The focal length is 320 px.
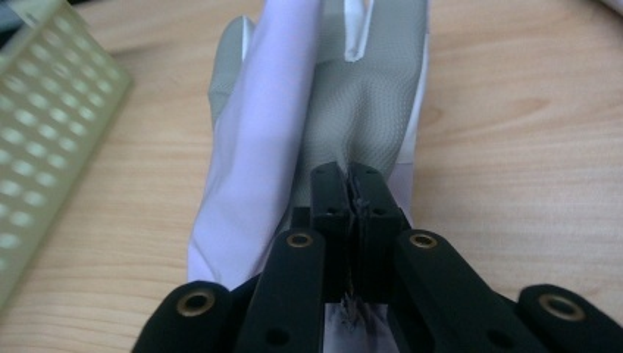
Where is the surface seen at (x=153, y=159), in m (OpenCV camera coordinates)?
(-0.116, -0.012, 0.235)

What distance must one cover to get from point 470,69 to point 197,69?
0.704ft

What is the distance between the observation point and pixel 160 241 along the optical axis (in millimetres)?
195

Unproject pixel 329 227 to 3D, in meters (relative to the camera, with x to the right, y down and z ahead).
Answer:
(0.004, 0.012, 0.076)

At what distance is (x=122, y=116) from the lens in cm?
27.5

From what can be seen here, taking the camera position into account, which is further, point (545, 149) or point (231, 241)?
point (545, 149)

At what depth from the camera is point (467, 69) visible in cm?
19.0

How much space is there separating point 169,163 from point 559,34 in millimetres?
258

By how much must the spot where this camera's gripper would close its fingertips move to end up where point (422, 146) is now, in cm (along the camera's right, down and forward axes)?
(5.2, -2.3, 6.1)

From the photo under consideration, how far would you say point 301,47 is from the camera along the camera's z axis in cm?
9.5

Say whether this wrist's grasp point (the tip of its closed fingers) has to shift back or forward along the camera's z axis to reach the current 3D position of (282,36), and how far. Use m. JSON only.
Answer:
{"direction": "back", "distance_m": 0.018}

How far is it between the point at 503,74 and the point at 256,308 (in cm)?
19.3

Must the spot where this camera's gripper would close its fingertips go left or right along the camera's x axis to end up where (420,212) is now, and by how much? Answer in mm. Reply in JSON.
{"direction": "right", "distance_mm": 45}

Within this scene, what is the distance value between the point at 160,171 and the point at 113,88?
10.9cm

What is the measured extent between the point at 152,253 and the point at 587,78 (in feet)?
0.852

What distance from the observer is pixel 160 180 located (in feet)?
0.728

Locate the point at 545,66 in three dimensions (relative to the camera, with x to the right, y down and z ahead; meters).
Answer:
(0.130, -0.060, 0.175)

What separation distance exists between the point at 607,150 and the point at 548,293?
0.133m

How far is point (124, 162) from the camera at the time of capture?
0.243 m

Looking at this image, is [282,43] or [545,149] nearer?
[282,43]

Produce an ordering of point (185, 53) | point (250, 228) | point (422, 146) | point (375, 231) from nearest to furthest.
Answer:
point (375, 231), point (250, 228), point (422, 146), point (185, 53)

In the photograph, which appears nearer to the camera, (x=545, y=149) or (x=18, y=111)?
(x=545, y=149)

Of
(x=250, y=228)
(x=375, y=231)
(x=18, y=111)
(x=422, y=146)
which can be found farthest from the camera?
(x=18, y=111)

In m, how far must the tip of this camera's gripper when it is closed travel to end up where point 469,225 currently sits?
0.074

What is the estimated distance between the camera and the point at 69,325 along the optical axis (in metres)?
0.184

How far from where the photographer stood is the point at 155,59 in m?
0.308

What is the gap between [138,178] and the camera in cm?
22.9
